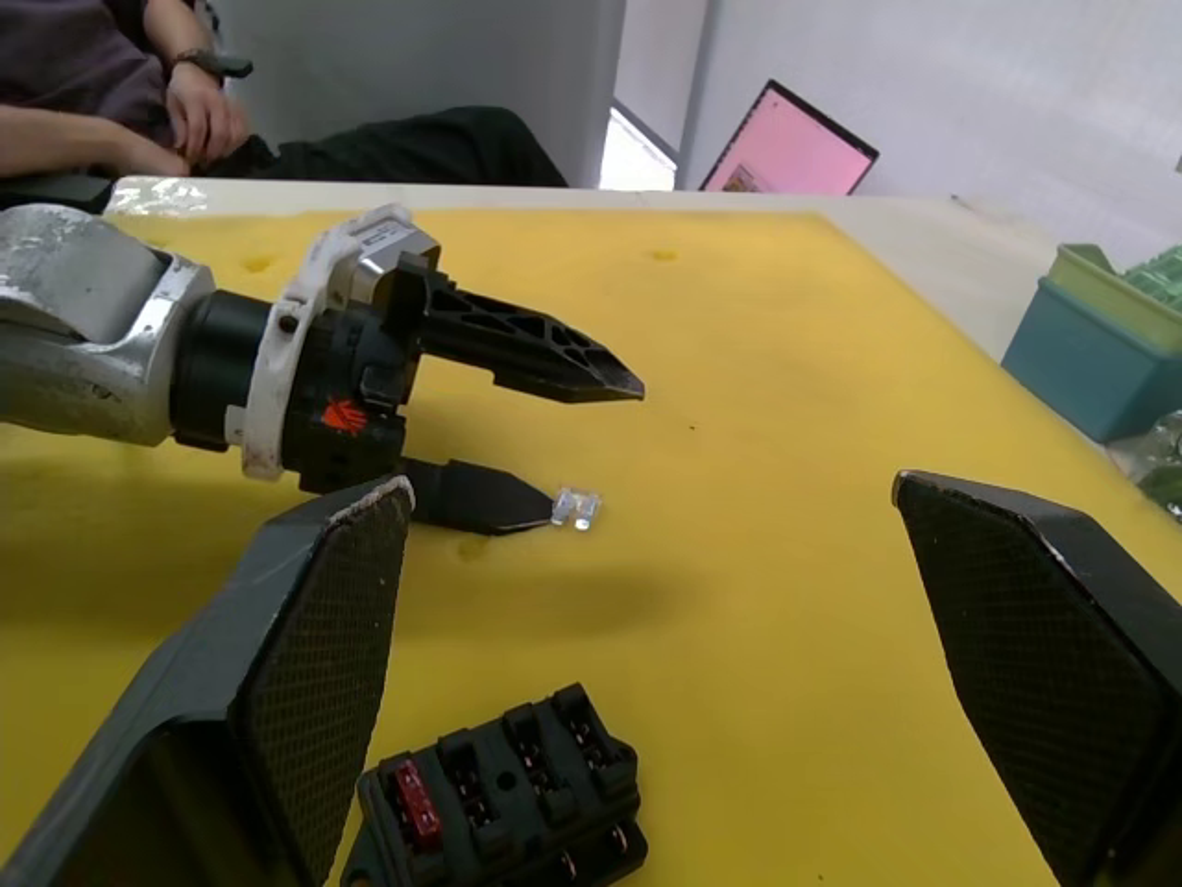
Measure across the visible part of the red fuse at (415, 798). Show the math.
Physical size: about 2.0 cm
Edges: (404, 762), (432, 848)
Apparent size = sqrt((432 - 404)^2 + (848 - 762)^2) = 90 px
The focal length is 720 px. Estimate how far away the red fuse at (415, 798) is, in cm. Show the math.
Distance = focal length * physical size / apparent size = 720 * 2.0 / 90 = 16.0 cm
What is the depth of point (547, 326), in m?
0.24
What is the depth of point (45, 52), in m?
0.86
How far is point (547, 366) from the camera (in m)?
0.24
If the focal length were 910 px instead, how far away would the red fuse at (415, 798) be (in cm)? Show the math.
Distance = focal length * physical size / apparent size = 910 * 2.0 / 90 = 20.2 cm
